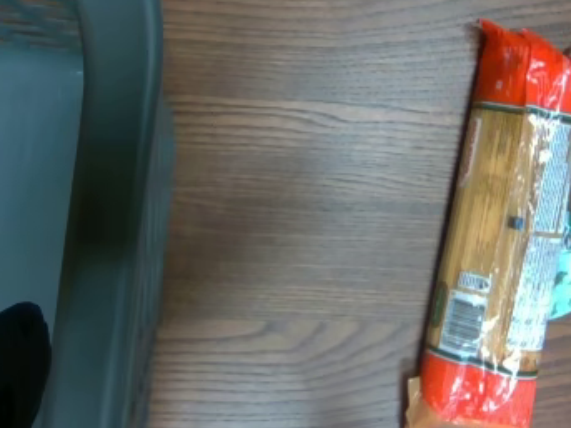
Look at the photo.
sideways offset of the long orange-ended pasta pack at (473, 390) from fingertips:
right: 104 millimetres
the long orange-ended pasta pack offset from the jaw tips along pointing direction:
191 millimetres
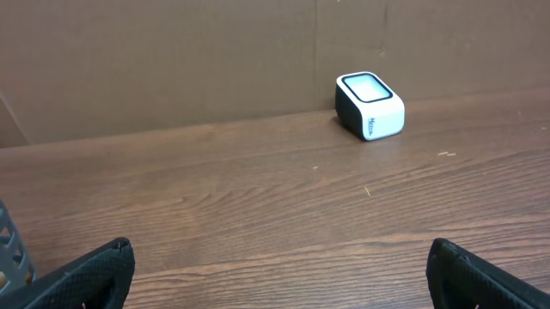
sideways offset of the grey basket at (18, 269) from fingertips:
left: 218 millimetres
the grey basket offset from the jaw tips along pointing direction:
97 millimetres
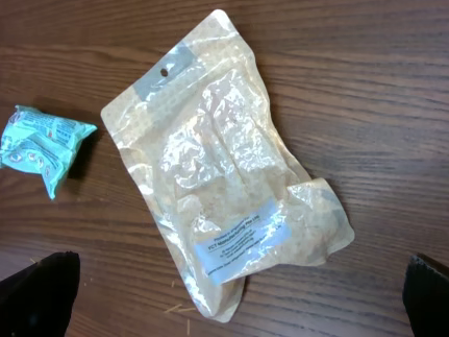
sideways offset of the teal packet from fingertips:
left: 208 millimetres
the teal packet offset from the jaw tips along pointing direction:
255 millimetres
